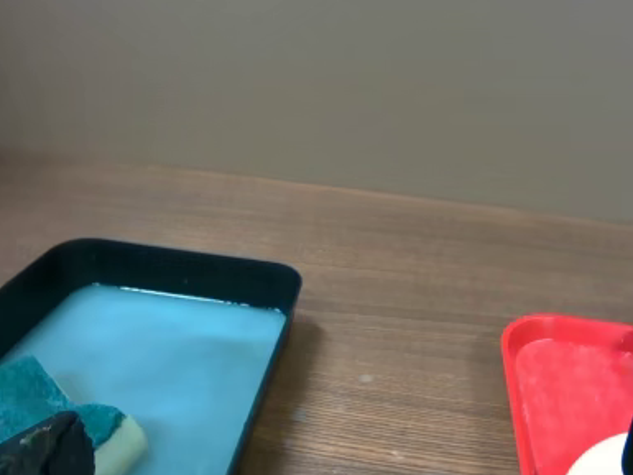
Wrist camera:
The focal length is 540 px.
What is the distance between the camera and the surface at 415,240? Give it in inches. 20.4 in
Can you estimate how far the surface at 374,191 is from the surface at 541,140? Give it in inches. 7.5 in
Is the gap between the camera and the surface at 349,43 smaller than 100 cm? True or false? True
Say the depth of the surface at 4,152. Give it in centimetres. 67.2 cm
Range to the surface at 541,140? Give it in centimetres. 55.4 cm
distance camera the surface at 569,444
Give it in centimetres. 30.2 cm
